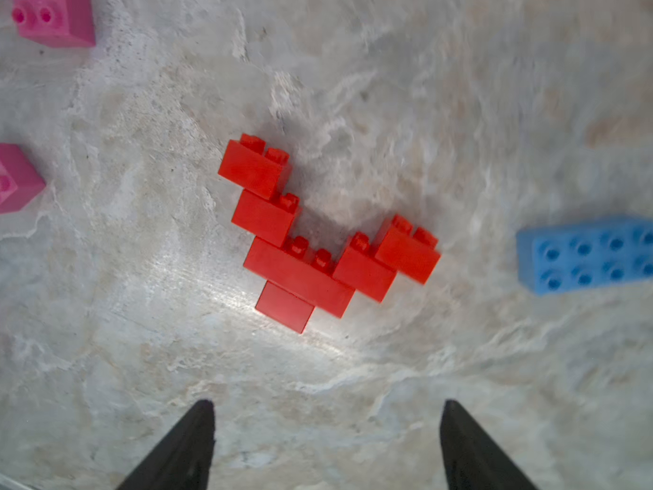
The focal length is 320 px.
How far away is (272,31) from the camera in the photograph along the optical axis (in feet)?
0.611

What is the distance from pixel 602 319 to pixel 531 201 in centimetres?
8.7

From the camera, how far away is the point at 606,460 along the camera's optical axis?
223mm

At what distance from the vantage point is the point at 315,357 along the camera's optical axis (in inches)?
9.05

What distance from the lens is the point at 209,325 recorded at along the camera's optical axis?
0.765ft

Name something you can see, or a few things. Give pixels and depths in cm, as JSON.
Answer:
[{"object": "red studded bricks", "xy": [306, 256], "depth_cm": 19.3}]

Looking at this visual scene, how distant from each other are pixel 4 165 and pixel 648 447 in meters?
0.458

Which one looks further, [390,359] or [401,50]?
[390,359]

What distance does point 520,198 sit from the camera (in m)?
0.192

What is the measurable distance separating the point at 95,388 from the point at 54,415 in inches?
1.87

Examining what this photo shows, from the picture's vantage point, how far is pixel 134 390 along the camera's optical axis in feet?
0.829

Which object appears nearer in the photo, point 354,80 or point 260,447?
point 354,80

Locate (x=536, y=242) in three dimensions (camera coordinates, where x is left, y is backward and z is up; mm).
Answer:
(-120, -178, 1)

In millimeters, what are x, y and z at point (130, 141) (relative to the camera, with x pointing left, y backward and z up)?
(128, -209, 63)

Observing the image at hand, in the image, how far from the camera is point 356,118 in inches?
7.56

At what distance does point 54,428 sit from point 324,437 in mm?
222

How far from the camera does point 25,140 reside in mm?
217

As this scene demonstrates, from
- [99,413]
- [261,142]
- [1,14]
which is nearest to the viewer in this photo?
[261,142]
